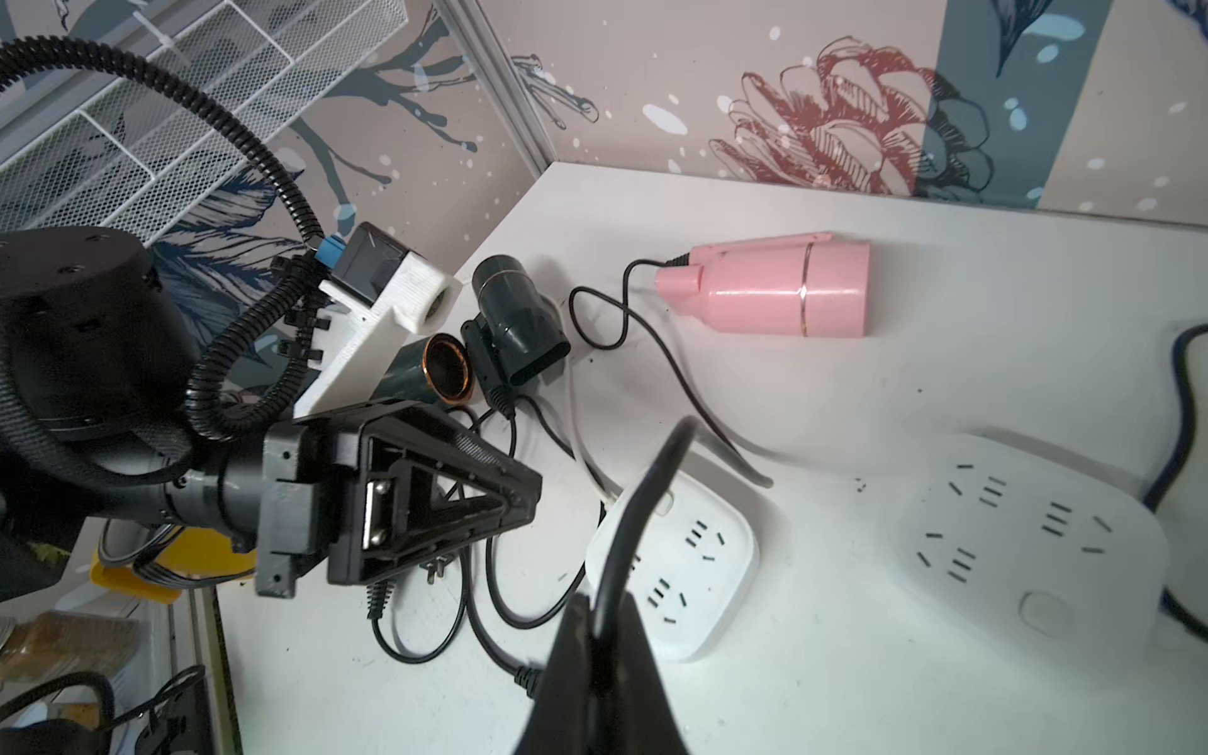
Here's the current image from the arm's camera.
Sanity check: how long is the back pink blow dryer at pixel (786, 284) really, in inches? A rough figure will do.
6 inches
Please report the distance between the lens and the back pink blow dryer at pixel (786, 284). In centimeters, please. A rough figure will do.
31 centimeters
